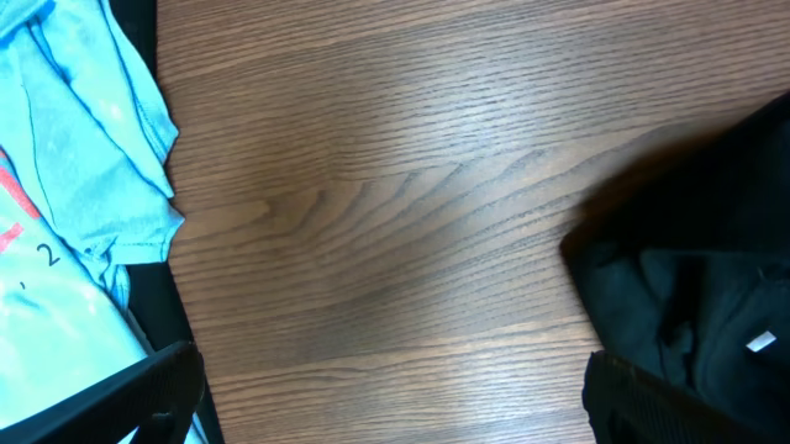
[request] With respect to the gripper, is the black fabric near (154, 300) located on the left or on the right?
[reply] left
[request] Which way should I jog the tool to line it up with the black garment near (681, 265), left or right?
[reply] right
[request] how much further does the gripper need to advance to be level with the black fabric near (154, 300)
Measure in inches.
[reply] 6.1
